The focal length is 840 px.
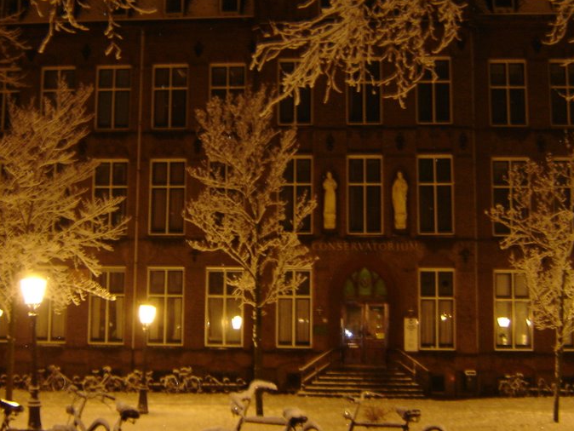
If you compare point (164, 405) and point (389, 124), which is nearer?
point (164, 405)

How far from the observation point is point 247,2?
30.6 m

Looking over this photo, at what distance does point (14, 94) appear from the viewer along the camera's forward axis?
98.7 ft

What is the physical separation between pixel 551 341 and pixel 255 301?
470 inches

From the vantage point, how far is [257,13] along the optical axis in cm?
2947

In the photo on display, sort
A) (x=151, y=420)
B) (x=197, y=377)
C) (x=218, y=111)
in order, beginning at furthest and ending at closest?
1. (x=197, y=377)
2. (x=218, y=111)
3. (x=151, y=420)

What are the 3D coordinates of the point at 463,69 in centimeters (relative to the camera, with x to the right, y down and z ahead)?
(609, -505, 2938)

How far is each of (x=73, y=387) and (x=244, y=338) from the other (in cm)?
1733

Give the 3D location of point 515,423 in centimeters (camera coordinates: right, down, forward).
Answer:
(543, 496, 2050)

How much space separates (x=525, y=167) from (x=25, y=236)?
14649 mm

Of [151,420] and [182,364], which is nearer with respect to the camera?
[151,420]

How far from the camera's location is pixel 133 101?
97.7 feet

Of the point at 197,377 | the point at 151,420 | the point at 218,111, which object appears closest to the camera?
the point at 151,420

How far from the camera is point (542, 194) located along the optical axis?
2421 centimetres

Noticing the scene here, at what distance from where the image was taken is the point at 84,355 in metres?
28.8

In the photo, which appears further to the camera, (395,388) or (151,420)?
(395,388)

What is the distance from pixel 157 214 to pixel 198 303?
3486 millimetres

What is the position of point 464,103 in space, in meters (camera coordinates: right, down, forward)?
(6.09, -3.86, 29.27)

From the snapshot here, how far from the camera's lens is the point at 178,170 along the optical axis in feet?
96.9

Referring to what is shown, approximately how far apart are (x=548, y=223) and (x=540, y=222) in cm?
53

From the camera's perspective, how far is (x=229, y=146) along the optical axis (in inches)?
885

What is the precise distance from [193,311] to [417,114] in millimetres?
10299

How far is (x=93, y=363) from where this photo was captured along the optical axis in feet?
94.3
